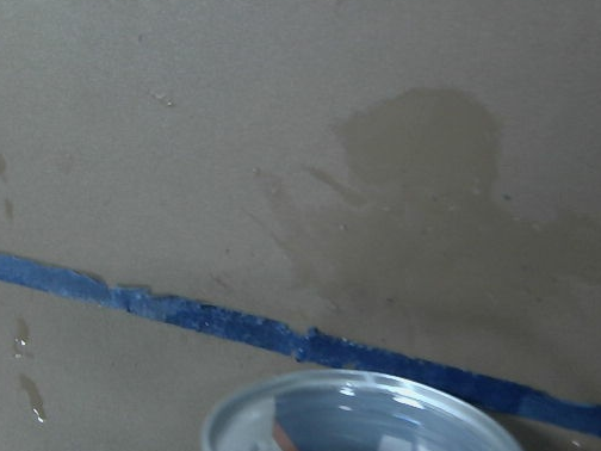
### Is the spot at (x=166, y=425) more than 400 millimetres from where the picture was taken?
No

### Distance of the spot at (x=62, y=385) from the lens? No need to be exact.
Roughly 19 centimetres

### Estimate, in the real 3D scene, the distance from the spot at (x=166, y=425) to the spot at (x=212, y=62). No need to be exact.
Roughly 12 centimetres

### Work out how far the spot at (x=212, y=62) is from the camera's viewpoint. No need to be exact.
Roughly 17 centimetres

